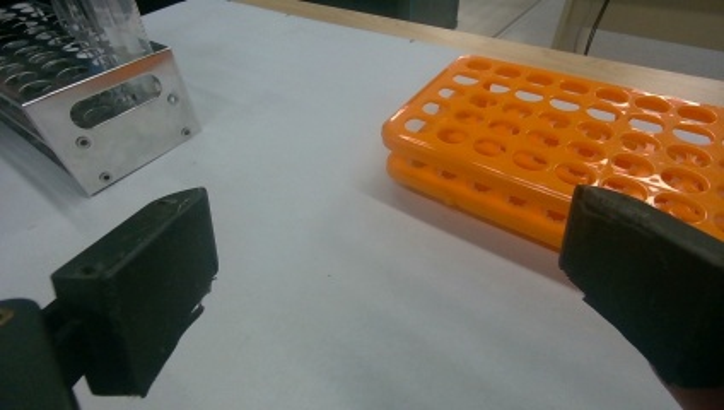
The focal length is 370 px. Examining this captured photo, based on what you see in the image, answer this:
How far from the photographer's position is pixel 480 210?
0.719ft

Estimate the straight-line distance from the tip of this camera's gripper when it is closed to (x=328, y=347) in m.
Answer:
0.096

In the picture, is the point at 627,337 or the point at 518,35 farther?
the point at 518,35

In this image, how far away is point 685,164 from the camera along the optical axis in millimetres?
188

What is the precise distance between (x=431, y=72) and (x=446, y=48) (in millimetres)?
61

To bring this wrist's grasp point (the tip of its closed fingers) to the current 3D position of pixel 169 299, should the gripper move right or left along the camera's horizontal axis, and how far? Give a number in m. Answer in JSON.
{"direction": "left", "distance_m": 0.045}

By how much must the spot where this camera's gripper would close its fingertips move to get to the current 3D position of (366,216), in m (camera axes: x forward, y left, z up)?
(0.129, 0.006, -0.001)

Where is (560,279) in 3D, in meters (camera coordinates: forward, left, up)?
(0.199, -0.108, -0.040)

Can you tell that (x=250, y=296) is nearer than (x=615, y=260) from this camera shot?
No

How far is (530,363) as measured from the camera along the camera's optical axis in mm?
169

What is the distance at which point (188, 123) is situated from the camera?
0.309 meters

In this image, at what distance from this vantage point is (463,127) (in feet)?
0.724

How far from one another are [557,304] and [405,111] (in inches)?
5.53

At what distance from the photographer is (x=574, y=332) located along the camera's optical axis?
7.01 inches

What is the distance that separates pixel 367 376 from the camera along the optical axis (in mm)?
170

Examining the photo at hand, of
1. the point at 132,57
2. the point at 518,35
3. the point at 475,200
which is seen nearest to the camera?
the point at 475,200

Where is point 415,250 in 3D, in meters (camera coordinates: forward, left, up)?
(0.219, -0.032, -0.027)

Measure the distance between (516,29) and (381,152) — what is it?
2.325 m

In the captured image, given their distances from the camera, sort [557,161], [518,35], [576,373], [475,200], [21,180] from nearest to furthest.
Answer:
[576,373]
[557,161]
[475,200]
[21,180]
[518,35]

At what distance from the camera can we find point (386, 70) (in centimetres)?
38.2

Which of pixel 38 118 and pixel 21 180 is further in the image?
pixel 21 180

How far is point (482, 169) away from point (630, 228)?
0.437ft

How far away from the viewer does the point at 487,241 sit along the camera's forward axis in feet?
0.723

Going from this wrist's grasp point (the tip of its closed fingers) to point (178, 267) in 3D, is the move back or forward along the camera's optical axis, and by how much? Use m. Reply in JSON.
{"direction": "back", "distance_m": 0.040}

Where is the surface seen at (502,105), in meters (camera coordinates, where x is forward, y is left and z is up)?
(0.237, -0.090, 0.064)

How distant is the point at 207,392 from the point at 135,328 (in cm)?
12.9

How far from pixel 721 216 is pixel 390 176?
0.175 metres
